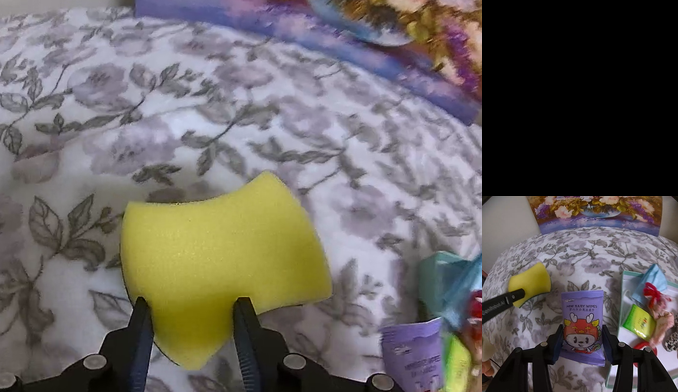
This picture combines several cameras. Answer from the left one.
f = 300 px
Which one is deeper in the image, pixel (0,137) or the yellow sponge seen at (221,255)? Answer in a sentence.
Between the yellow sponge seen at (221,255) and pixel (0,137), the one lying at greater depth is pixel (0,137).
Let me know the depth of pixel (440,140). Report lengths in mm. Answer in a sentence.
From where the picture was taken, pixel (440,140) is about 359 millimetres away.
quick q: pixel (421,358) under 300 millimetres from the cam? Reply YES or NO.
YES
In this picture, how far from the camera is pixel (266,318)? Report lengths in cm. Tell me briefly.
Pixel (266,318) lies at roughly 19.2 centimetres from the camera.
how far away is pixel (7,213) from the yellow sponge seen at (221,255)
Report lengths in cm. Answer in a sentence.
The distance of the yellow sponge seen at (221,255) from pixel (7,213) is about 18.1 centimetres.
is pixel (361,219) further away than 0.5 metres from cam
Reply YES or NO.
NO
